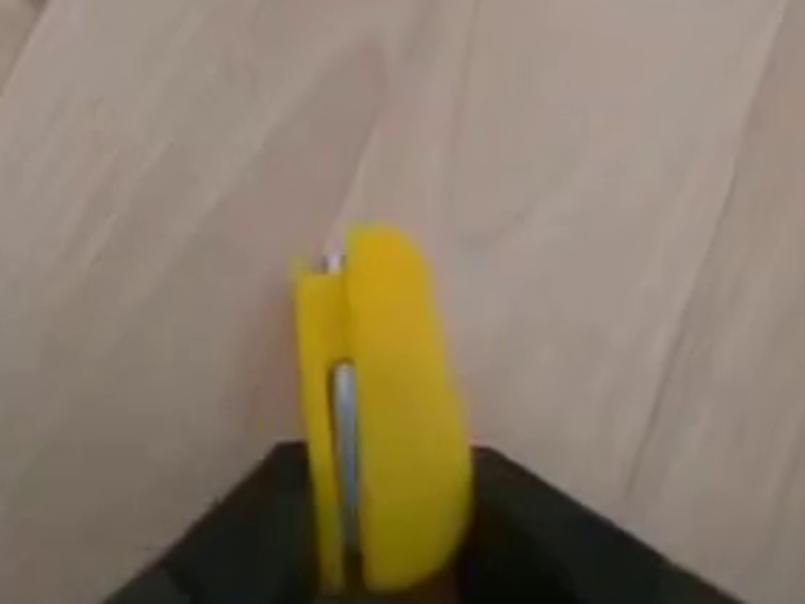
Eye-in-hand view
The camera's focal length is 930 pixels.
object length the stapler at <381, 404>: 42mm
width of the stapler at <381, 404> in scene: 17mm
the stapler at <381, 404> distance from lens: 98mm
